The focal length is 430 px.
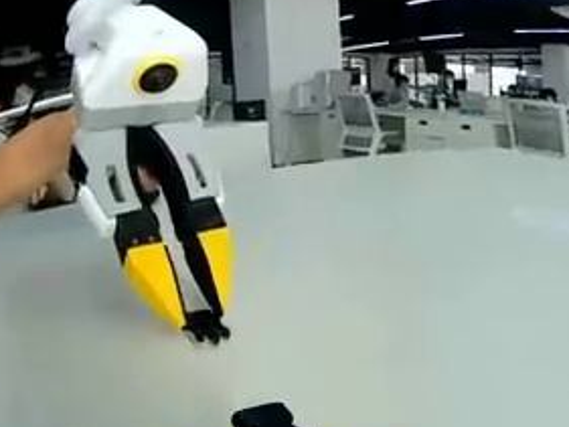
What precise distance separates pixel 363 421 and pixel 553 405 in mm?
84

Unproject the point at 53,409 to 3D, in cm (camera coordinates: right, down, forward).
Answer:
(-10.6, 8.6, 15.8)

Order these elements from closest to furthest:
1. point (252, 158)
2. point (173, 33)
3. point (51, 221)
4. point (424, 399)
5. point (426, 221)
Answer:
point (424, 399) → point (173, 33) → point (426, 221) → point (51, 221) → point (252, 158)

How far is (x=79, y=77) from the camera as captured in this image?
22.1 centimetres

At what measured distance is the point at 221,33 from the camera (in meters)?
5.499

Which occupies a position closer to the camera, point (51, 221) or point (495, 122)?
point (51, 221)

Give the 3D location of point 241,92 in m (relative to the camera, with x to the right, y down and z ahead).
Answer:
(-0.551, -1.591, 5.396)

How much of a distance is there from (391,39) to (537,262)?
5904 millimetres

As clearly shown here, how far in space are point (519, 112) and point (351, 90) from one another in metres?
2.083

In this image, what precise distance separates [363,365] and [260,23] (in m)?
5.180

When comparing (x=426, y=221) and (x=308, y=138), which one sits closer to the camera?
(x=426, y=221)

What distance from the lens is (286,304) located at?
0.254m

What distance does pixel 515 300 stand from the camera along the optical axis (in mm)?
233

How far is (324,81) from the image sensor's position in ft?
13.733

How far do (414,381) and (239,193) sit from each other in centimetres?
44.4

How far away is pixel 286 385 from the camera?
0.577 ft

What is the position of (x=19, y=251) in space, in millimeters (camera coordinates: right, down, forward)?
(-285, 34, 394)

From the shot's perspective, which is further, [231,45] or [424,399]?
[231,45]

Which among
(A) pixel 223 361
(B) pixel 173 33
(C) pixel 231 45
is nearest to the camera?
(A) pixel 223 361

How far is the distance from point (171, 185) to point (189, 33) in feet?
0.317

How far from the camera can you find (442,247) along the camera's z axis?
13.03 inches

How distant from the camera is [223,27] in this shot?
216.12 inches

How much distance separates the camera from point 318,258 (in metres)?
0.325
